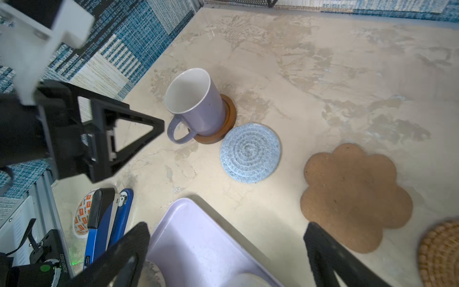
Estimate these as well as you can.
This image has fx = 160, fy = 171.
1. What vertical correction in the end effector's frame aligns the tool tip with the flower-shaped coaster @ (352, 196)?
down 6.5 cm
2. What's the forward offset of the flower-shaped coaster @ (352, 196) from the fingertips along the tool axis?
9.3 cm
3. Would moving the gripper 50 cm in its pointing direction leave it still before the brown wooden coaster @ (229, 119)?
no
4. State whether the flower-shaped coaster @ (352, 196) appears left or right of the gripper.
right
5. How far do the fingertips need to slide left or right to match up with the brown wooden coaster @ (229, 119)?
right 0.9 cm
